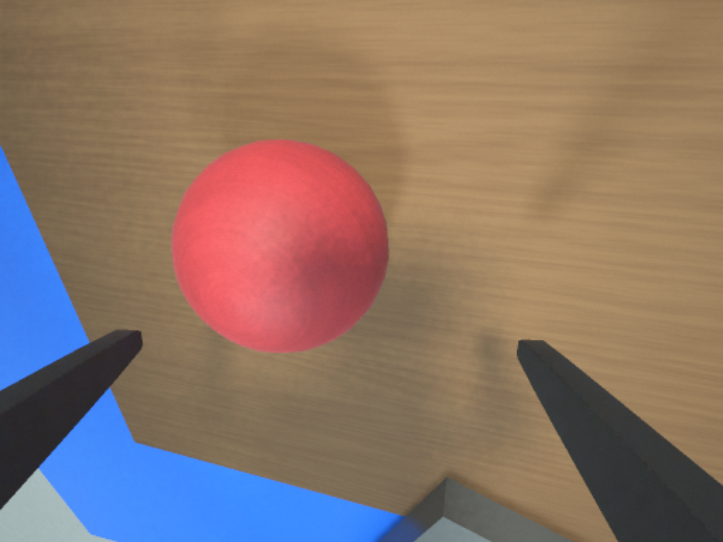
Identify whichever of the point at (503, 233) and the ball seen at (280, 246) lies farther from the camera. point at (503, 233)
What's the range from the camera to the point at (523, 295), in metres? 0.151
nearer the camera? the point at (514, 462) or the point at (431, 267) point at (431, 267)
